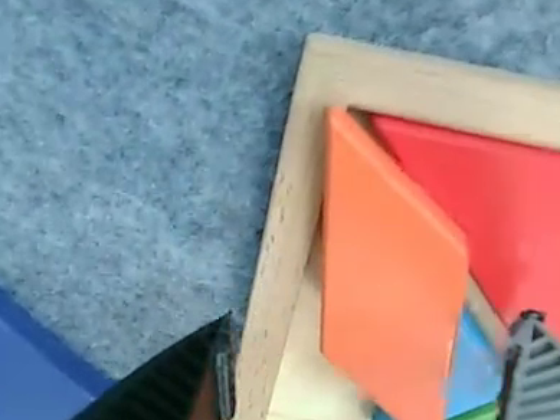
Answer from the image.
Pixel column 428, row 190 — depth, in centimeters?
11.7 centimeters.

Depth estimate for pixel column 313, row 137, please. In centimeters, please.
11.5 centimeters.

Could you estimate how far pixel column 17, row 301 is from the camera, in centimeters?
14.3 centimeters.

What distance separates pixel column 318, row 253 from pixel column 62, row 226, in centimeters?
5.3 centimeters.

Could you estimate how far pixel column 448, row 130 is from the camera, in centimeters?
11.3 centimeters.

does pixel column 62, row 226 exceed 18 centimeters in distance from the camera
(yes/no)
No.

